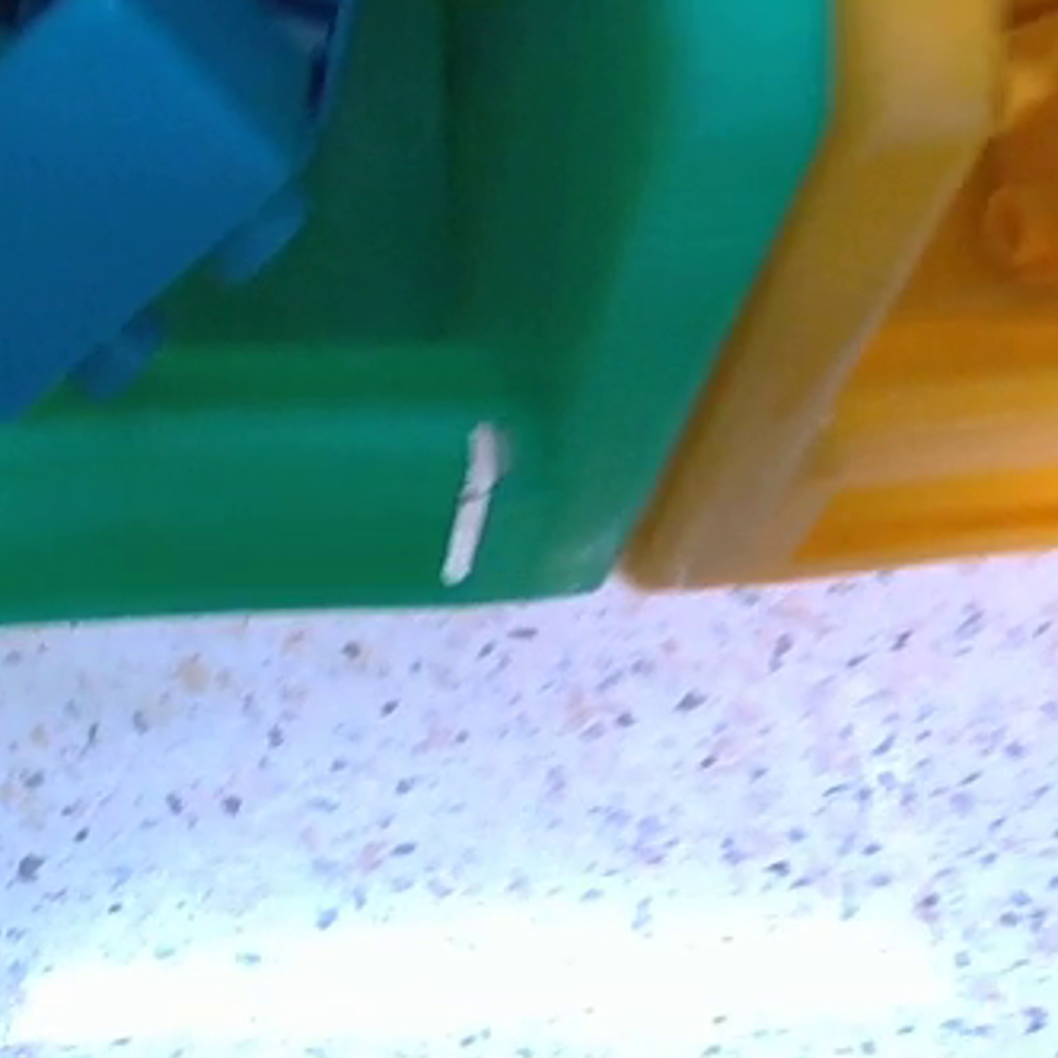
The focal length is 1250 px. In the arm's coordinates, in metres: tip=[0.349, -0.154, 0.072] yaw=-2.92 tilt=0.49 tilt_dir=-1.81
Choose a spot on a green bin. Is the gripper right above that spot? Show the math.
Green bin: at (97, 489)
Spot straight below the gripper: (386, 651)
Gap right in the image ≈ -0.029 m
Gap up in the image ≈ 0.025 m
Image right, in the arm's axes = (cos(yaw), sin(yaw)) = (cos(-2.92), sin(-2.92)) = (-0.976, -0.220)
Image up, in the arm's axes = (-sin(yaw), cos(yaw)) = (0.220, -0.976)
Move = gap right × image right + gap up × image up = -0.029 × (-0.976, -0.220) + 0.025 × (0.220, -0.976) = (0.034, -0.018) m
New position = tip + move = (0.349, -0.154) + (0.034, -0.018) = (0.383, -0.172) m
Length of the move = √(0.034² + (-0.018)²) = 0.038 m
Lined up (within 0.02 m)? 0.038 ≥ 0.02, so no
